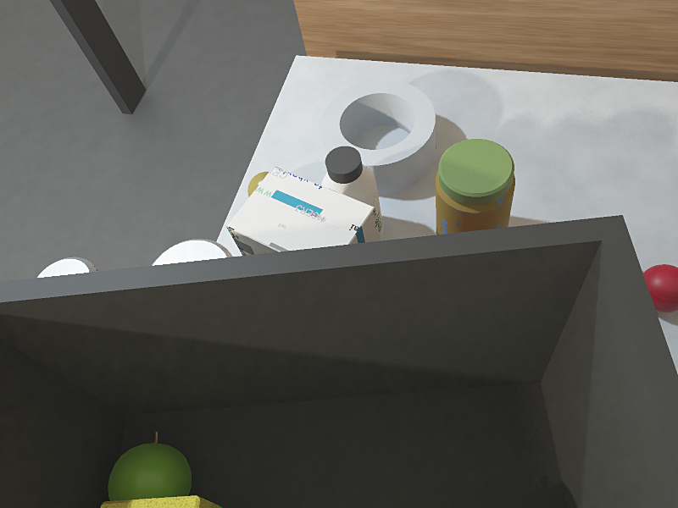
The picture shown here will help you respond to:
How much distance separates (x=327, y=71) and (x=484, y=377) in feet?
1.375

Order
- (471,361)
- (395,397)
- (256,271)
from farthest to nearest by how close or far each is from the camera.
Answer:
(395,397) > (471,361) > (256,271)

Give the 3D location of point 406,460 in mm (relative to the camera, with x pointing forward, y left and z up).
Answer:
(462, -53, -161)

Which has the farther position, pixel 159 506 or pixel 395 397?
pixel 395 397

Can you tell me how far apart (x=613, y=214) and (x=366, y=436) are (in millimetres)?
306

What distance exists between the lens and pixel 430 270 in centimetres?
31.3

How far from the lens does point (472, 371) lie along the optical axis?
0.449 metres

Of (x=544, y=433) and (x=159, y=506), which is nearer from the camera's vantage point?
(x=159, y=506)

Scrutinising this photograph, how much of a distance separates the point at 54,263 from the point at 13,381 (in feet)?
0.335

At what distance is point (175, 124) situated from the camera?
1893 millimetres

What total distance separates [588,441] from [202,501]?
0.797 ft

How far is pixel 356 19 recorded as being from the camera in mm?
723

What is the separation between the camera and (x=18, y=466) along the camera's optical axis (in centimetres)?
37.3

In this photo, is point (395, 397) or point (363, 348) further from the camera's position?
point (395, 397)

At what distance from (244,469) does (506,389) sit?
22.1 centimetres

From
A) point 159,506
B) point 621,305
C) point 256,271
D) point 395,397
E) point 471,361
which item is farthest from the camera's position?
point 395,397

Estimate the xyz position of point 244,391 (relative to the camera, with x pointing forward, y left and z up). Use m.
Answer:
(0.472, 0.076, -0.110)

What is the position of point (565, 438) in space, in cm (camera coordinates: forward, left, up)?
(41.2, -15.8, -12.8)

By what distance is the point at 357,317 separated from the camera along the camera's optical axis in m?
0.361

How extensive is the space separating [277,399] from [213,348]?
118 mm

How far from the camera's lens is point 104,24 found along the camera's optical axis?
175.3cm

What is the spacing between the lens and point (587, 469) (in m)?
0.364

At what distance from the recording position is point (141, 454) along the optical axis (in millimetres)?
438
